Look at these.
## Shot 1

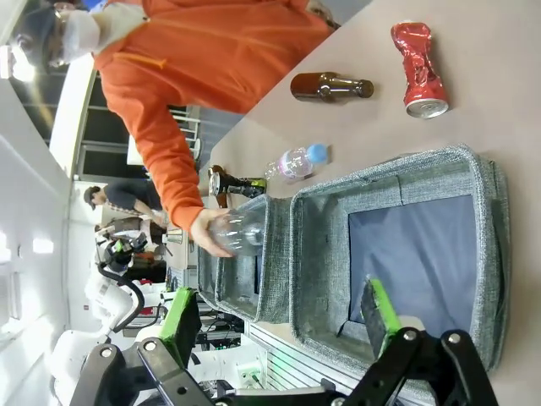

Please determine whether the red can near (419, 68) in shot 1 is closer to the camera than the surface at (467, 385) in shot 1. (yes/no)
No.
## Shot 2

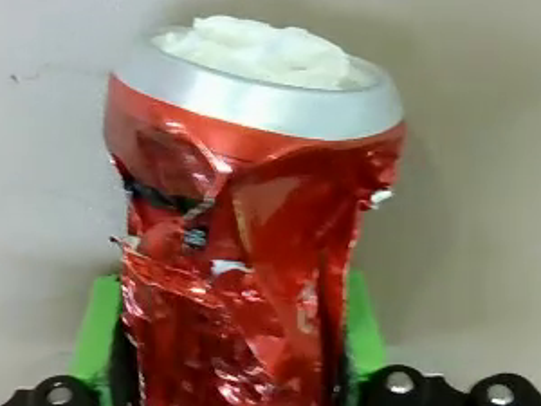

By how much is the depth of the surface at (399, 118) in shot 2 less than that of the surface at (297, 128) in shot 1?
20.0 inches.
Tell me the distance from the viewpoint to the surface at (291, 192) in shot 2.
Approx. 4.1 inches.
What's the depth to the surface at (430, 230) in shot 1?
Approx. 12.5 inches.
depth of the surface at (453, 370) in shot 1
Approx. 3.0 inches.
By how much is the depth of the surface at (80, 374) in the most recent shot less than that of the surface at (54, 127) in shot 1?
170.7 inches.
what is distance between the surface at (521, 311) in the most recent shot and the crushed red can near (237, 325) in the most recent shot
Approx. 3.5 inches.
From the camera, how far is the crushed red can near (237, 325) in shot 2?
Approx. 4.5 inches.
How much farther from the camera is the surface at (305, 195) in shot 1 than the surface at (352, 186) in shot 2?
12.6 inches.
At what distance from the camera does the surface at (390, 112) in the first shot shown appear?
Approx. 15.3 inches.
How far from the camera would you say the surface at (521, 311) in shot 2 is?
Approx. 6.5 inches.
